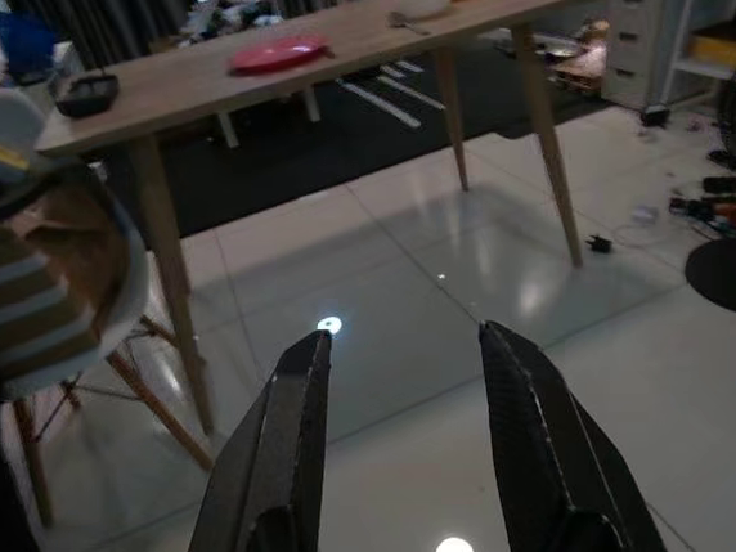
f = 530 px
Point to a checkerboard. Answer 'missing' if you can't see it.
missing
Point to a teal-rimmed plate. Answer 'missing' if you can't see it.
missing
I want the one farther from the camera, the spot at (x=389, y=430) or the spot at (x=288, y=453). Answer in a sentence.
The spot at (x=389, y=430), it's more distant.
